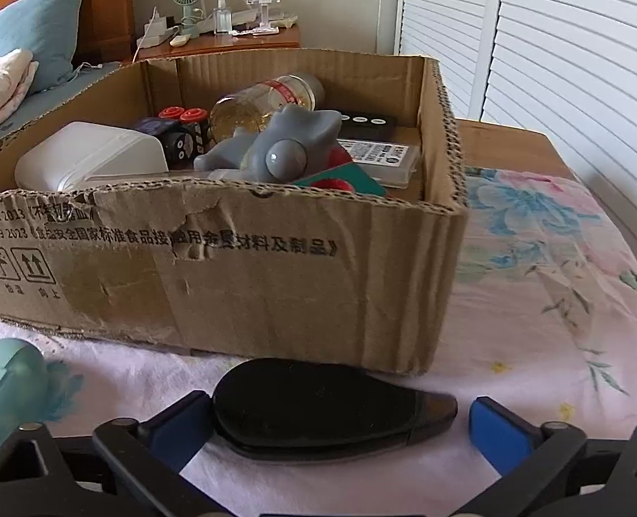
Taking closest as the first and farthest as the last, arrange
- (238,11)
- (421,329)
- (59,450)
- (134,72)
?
(59,450)
(421,329)
(134,72)
(238,11)

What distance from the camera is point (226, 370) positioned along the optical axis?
0.163m

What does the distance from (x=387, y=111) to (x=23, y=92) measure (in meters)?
0.982

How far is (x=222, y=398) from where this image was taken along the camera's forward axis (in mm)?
141

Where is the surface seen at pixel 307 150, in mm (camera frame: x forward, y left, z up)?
(175, 5, 45)

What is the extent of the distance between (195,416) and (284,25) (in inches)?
49.82

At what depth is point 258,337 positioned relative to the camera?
5.97 inches

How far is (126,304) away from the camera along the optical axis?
15.3 cm

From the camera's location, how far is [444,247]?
0.116 m

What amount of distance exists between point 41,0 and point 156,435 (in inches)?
51.79

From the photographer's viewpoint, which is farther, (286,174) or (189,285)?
(286,174)

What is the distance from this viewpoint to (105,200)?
0.406ft

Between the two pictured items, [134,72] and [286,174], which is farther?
[134,72]

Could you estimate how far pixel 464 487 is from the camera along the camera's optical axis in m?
0.122

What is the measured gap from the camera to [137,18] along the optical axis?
45.49 inches

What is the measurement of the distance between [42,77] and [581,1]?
1162 mm

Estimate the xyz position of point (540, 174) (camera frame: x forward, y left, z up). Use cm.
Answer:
(30.4, -17.4, 7.1)
